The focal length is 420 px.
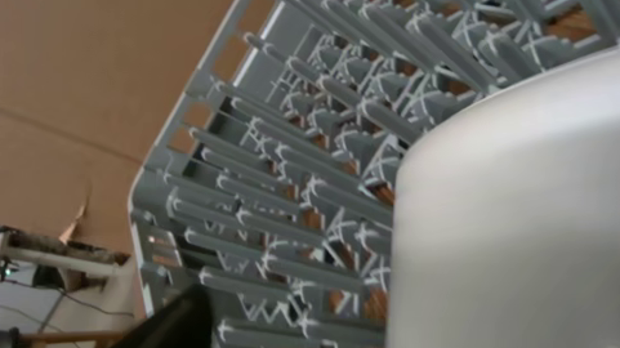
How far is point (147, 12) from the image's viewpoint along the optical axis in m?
0.49

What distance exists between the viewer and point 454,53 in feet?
0.80

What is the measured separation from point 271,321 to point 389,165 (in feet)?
0.53

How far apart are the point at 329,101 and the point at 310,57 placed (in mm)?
82

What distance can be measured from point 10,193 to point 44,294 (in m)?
3.05

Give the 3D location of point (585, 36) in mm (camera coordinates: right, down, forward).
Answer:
(163, -81, 235)

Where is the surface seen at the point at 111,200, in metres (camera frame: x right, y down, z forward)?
(-0.271, 0.036, 0.586)

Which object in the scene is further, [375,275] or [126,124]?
[126,124]

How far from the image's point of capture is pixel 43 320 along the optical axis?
302.1 cm

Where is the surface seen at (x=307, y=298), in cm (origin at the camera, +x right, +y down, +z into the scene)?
(-0.1, 8.9, 30.3)

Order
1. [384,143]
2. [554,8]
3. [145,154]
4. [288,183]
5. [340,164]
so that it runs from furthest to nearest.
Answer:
[145,154] > [288,183] > [340,164] > [384,143] > [554,8]

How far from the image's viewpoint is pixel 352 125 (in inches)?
14.14

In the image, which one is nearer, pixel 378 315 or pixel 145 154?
pixel 378 315

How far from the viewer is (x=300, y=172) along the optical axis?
0.38 m

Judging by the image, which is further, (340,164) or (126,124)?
(126,124)

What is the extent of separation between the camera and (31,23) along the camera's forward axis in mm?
452

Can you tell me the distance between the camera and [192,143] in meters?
0.47

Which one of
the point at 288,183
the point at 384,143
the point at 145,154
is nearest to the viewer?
the point at 384,143

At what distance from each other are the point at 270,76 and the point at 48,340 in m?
1.89

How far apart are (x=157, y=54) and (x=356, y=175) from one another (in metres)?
0.33

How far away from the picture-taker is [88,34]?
1.561 ft

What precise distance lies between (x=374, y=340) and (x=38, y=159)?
48.2 cm

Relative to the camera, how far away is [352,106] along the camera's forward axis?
0.35m
